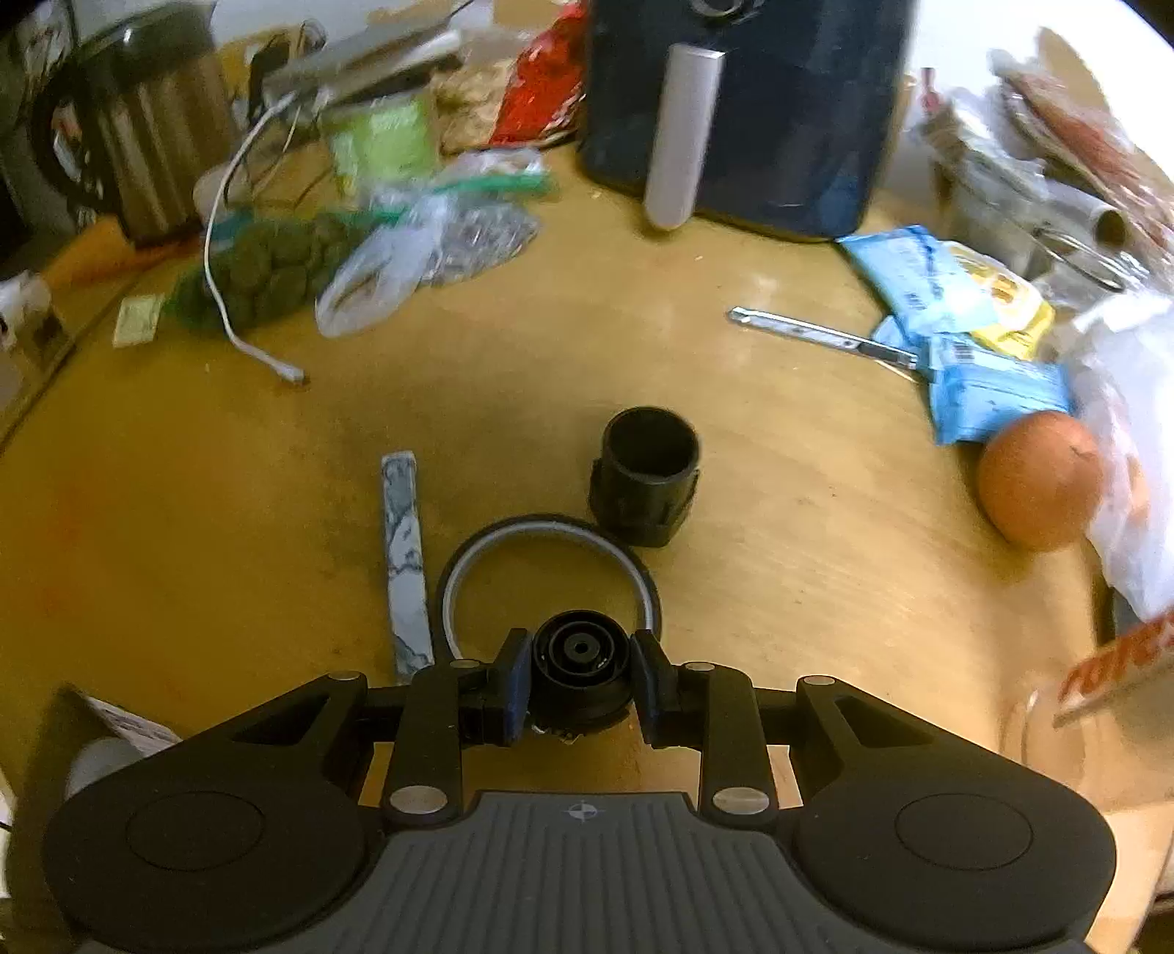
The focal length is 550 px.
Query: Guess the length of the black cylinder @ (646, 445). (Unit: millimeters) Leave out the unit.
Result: 58
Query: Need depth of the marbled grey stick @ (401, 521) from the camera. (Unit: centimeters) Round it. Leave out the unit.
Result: 23
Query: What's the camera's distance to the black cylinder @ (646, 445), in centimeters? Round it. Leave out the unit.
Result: 22
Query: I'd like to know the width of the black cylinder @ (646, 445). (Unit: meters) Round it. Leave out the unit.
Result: 0.04
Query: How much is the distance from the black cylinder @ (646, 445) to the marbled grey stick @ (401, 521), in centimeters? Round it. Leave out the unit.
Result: 11
